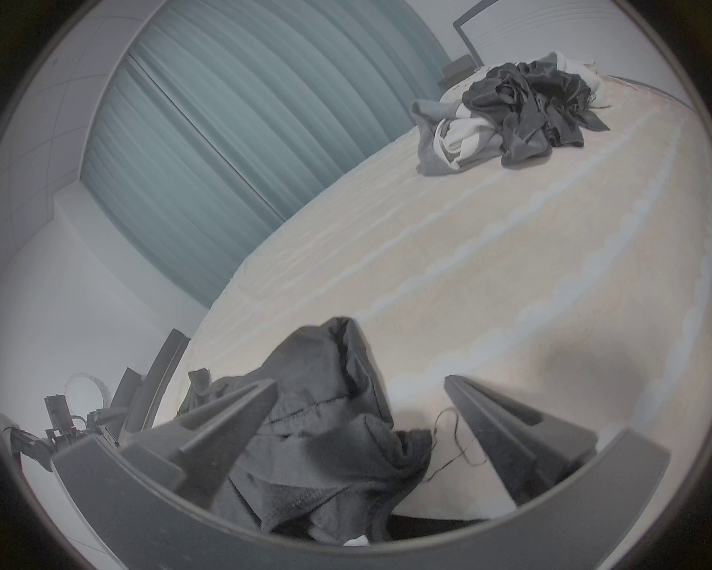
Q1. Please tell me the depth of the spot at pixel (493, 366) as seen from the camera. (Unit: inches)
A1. 3.2 inches

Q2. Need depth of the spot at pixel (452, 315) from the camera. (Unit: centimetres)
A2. 11.7 centimetres

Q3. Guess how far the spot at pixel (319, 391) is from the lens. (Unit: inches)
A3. 5.0 inches

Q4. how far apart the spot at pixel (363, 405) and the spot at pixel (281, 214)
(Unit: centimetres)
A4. 158.9 centimetres

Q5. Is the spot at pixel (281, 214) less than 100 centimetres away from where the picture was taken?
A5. no

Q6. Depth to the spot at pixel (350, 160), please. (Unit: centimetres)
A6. 120.5 centimetres

